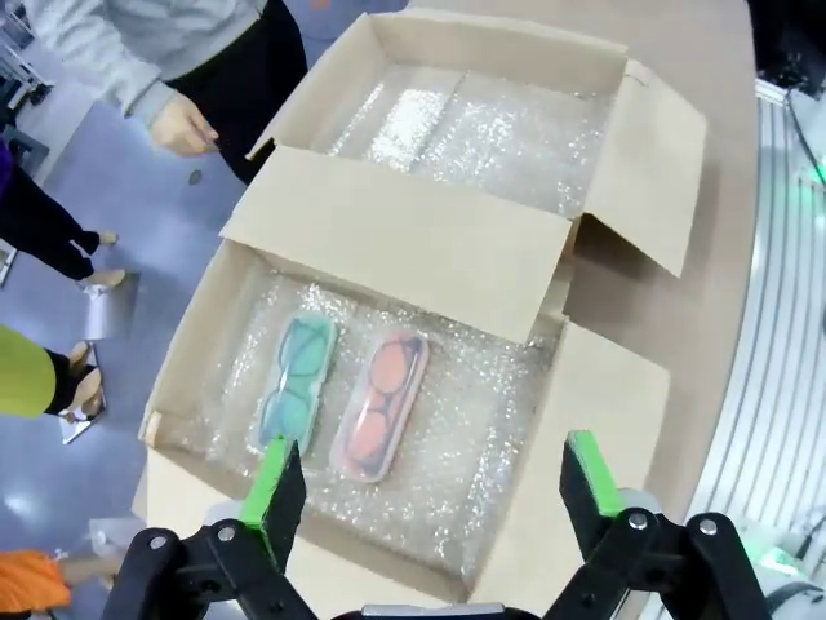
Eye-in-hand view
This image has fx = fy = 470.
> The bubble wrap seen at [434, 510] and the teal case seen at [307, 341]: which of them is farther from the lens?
The teal case.
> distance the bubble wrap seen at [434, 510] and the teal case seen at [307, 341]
About 23.2 cm.
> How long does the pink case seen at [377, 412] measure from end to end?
About 16.9 cm.
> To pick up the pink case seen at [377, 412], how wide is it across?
About 6.6 cm.
